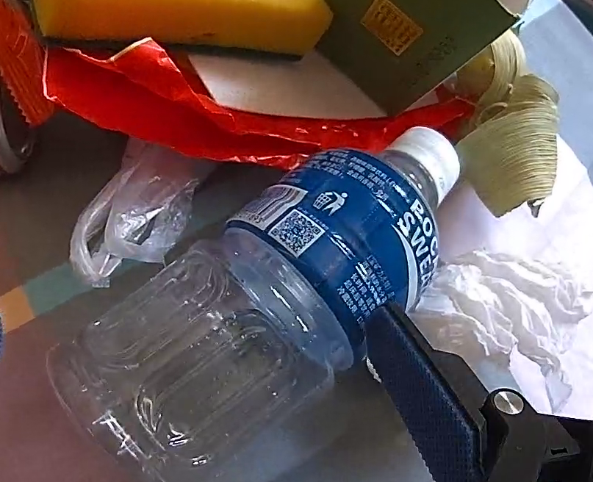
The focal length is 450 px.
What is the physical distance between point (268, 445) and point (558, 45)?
332 millimetres

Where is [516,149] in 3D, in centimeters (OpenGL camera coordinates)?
(9.2, 3.3, -16.7)

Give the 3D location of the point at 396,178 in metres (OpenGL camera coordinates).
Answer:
(0.032, 0.018, -0.139)

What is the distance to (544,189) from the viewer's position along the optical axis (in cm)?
16.5

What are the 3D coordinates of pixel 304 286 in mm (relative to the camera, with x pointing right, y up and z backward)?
(2, -12, -120)

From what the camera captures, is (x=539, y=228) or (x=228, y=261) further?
(x=539, y=228)

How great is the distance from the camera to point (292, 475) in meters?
0.16

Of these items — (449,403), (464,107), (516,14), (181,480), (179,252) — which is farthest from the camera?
(464,107)

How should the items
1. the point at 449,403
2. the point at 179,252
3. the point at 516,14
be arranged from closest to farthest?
the point at 449,403 < the point at 516,14 < the point at 179,252

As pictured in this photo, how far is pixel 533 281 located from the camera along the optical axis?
158mm

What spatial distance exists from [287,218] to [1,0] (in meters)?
0.14

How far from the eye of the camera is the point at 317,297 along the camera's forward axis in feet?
0.39

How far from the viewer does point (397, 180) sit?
139mm

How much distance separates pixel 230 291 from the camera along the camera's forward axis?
11.8 cm

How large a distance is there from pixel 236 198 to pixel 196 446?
0.366 ft

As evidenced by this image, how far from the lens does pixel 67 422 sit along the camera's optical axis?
0.14 m

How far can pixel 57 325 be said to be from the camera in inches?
6.12

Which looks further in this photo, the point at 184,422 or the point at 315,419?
the point at 315,419

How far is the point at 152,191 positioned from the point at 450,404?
0.11 metres

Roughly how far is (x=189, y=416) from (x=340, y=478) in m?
0.09

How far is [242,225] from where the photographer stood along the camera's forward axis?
0.13m

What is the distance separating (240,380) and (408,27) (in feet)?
0.44

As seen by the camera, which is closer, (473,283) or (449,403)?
(449,403)
